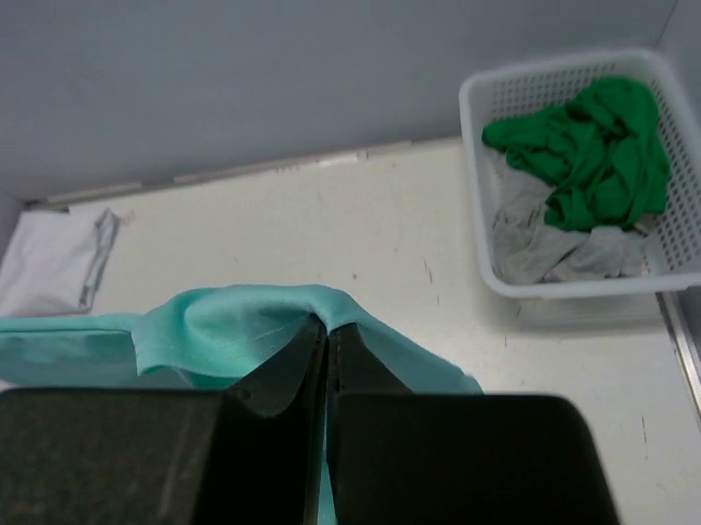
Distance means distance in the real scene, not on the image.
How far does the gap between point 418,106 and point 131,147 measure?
50.6cm

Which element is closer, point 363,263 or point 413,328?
point 413,328

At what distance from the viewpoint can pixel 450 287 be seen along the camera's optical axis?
0.598m

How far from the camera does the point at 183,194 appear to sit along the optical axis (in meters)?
0.799

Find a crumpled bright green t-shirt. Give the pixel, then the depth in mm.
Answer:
(592, 153), 553 mm

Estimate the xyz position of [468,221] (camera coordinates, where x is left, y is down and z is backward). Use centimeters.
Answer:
(-17.3, -7.1, -63.3)

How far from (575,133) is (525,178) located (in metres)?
0.085

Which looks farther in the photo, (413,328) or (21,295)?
(21,295)

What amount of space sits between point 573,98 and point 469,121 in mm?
159

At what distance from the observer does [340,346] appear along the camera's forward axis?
0.105 meters

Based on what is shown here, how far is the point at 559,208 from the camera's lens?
1.844 feet

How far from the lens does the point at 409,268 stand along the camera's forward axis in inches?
24.63

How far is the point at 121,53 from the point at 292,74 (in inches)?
9.30

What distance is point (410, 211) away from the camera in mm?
665

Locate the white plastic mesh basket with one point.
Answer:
(570, 287)

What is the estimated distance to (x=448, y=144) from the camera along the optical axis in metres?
0.701

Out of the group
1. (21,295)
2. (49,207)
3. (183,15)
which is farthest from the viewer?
(49,207)

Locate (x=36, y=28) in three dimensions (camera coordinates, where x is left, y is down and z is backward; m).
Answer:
(0.409, -0.313, -0.553)

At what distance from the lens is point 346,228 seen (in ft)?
2.233
